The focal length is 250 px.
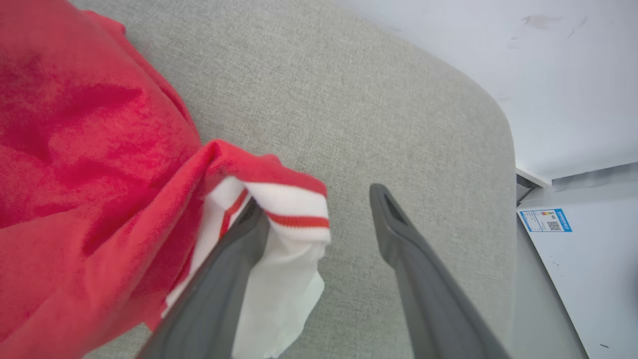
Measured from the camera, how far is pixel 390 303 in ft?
0.588

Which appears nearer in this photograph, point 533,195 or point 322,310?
point 322,310

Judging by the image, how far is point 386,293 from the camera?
0.180m

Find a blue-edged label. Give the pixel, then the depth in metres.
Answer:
[545,220], 0.654 metres

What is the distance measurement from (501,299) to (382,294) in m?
0.139

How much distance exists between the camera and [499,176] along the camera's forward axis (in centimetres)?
26.6

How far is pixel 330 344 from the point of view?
159 millimetres

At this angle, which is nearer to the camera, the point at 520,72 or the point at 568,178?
the point at 520,72

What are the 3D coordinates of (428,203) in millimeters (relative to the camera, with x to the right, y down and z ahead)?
(98, 23, 213)

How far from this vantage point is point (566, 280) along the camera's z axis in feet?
2.168

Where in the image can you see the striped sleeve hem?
(294, 207)

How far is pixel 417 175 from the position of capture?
0.710 ft

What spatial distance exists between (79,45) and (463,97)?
0.323 metres

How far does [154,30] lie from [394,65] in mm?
210

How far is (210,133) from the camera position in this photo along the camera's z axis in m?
0.163

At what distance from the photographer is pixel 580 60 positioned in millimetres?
381

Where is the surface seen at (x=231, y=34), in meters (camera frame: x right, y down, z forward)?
(-0.068, -0.113, 0.190)

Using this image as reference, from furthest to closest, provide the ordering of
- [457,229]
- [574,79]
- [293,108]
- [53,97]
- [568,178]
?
[568,178], [574,79], [457,229], [293,108], [53,97]

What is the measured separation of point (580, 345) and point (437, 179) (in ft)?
3.203

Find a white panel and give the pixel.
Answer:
(587, 284)
